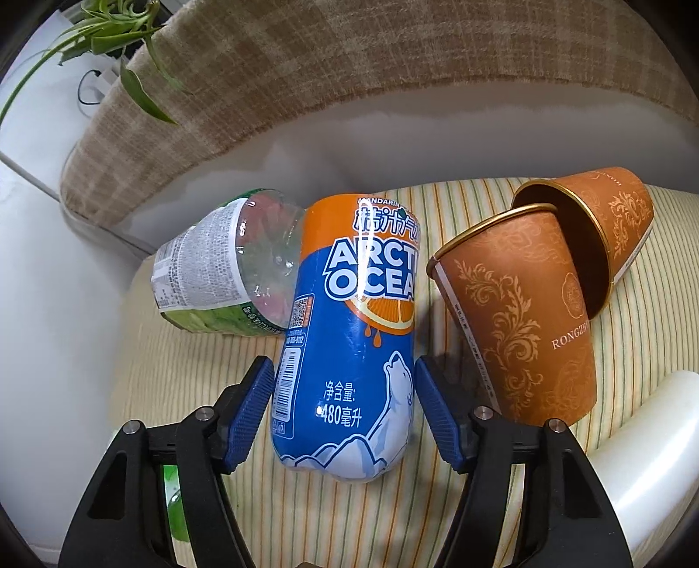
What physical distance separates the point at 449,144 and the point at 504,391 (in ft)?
0.621

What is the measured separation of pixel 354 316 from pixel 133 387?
32.1cm

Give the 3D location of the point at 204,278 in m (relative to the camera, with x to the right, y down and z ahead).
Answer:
(-0.068, -0.006, 0.119)

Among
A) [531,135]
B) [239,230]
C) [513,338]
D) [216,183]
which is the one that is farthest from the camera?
[216,183]

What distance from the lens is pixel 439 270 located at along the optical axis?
10.6 centimetres

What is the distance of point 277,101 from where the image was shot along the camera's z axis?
0.158 metres

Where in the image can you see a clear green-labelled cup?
[227, 271]

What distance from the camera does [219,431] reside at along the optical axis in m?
0.067

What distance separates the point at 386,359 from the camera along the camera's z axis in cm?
9.8

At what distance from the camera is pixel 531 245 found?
7.7 cm

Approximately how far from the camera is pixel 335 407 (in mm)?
88

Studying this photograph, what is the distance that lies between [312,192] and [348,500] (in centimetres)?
26.5

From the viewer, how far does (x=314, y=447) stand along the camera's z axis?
0.085 m

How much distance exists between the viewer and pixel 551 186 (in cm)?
8.2

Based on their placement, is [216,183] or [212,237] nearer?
[212,237]

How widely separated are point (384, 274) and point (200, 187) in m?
0.249

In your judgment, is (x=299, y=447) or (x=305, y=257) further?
(x=305, y=257)

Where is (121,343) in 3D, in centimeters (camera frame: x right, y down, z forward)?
(-32.2, 7.6, 28.5)
